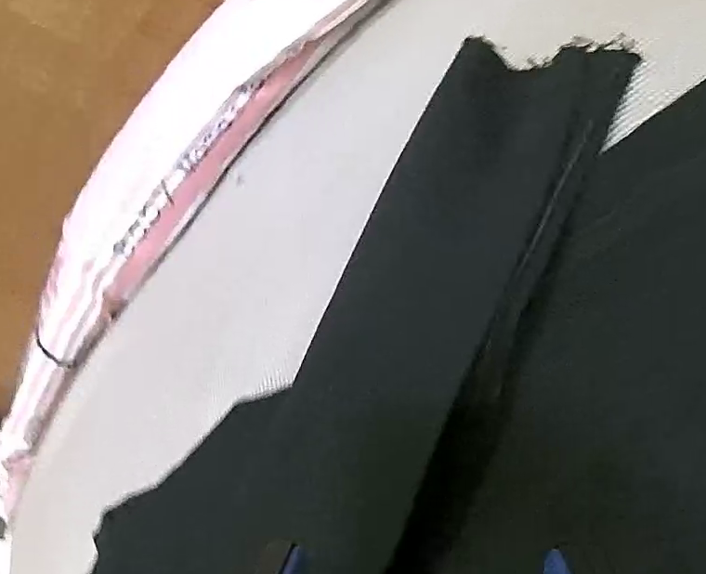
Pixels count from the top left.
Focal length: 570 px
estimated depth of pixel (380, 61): 403 mm
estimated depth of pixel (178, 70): 494 mm
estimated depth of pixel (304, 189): 391 mm
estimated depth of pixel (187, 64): 488 mm
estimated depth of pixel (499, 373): 195 mm
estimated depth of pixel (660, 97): 204 mm
